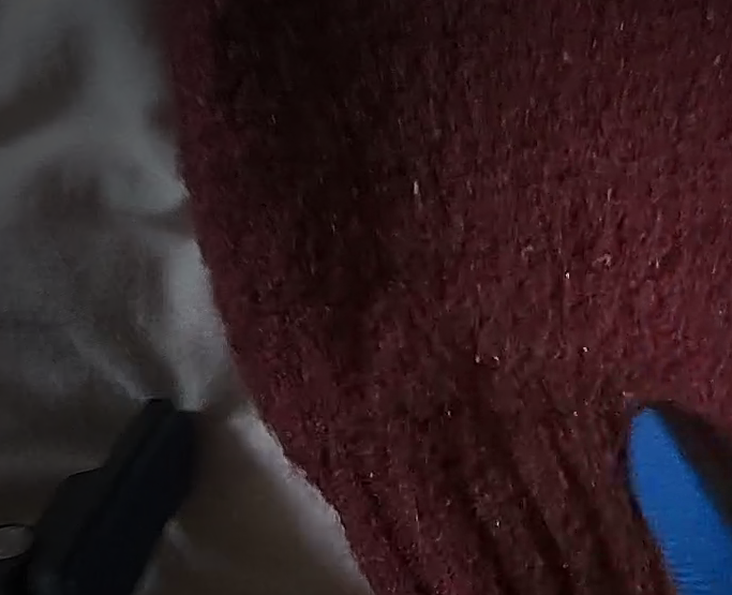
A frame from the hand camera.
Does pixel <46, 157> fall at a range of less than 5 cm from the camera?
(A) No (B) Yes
A

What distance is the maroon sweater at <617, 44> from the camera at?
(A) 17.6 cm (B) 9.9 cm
B

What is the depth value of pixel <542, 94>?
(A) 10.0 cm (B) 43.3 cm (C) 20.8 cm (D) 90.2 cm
A

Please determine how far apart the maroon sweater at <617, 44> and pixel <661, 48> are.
0.8 cm.

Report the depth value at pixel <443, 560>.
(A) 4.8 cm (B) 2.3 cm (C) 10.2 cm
C

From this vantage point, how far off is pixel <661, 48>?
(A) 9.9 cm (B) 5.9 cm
A

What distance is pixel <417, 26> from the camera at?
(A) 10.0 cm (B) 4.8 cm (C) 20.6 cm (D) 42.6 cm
A

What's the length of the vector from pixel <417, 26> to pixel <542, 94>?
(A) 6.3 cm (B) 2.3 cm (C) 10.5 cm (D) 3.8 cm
B

